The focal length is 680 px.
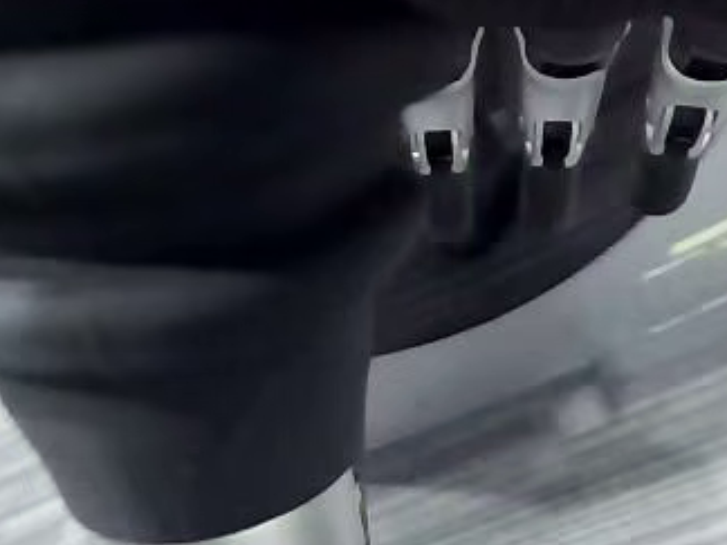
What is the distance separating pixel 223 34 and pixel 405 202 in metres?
0.018

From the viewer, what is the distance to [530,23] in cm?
6.5

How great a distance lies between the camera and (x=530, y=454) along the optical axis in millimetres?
630

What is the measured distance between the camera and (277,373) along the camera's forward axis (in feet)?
0.161

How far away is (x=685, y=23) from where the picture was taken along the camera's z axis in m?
0.082

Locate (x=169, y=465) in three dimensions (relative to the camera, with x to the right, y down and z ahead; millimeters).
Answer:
(-14, 14, 50)

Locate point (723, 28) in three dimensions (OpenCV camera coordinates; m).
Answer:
(0.042, -0.028, 0.079)

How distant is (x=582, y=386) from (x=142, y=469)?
63.5cm

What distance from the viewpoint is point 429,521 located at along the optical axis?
0.650m

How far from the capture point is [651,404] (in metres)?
0.592

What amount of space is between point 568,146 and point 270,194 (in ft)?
0.385

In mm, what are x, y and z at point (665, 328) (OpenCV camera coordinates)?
(272, 48, 586)

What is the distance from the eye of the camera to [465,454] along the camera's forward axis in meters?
0.665

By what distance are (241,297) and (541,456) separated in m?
0.627

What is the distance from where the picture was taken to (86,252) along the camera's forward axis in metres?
0.047

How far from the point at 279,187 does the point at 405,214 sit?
0.012m

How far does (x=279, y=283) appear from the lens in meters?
0.048
